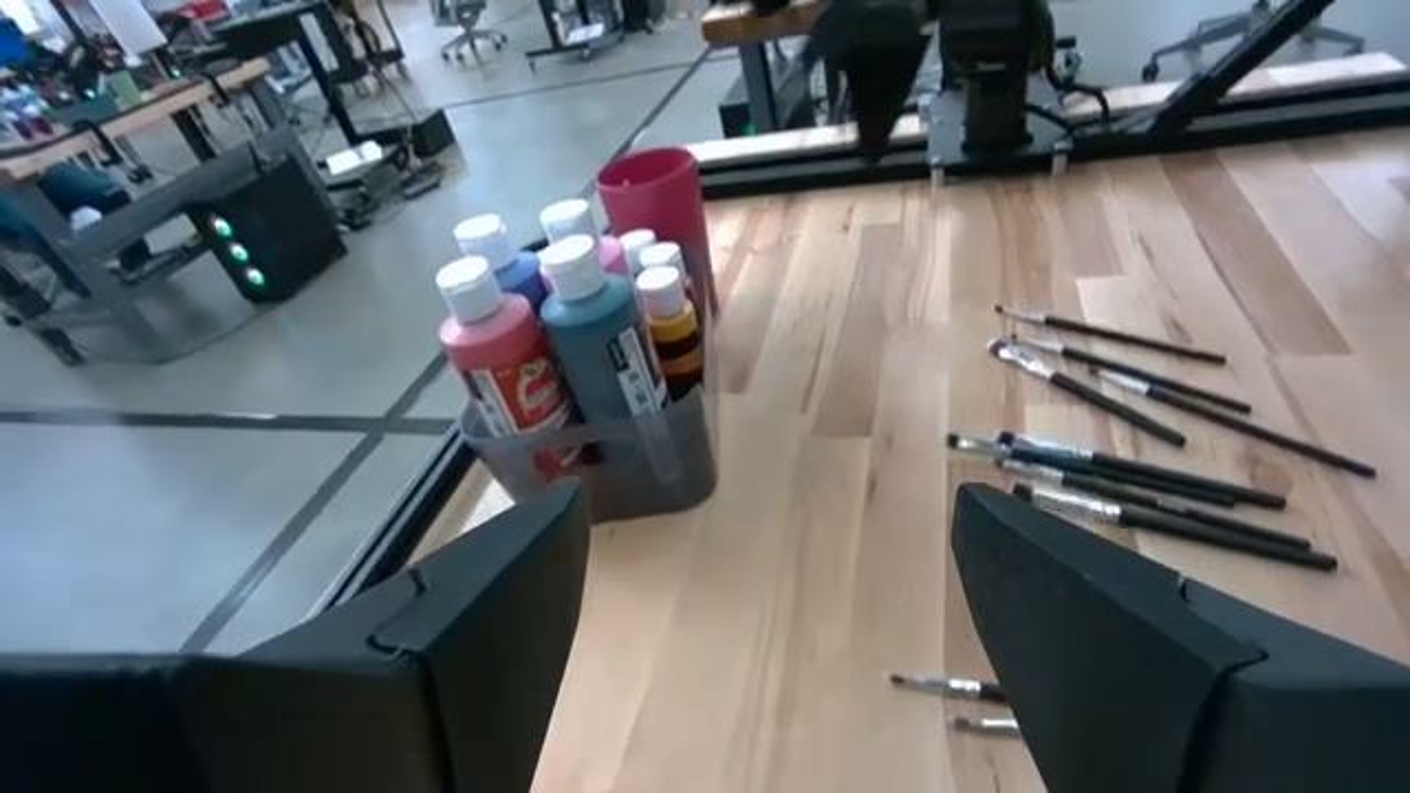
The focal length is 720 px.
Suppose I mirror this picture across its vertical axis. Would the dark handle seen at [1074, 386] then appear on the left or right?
left

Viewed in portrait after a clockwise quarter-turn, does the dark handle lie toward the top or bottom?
bottom

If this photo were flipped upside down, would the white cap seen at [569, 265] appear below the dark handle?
yes

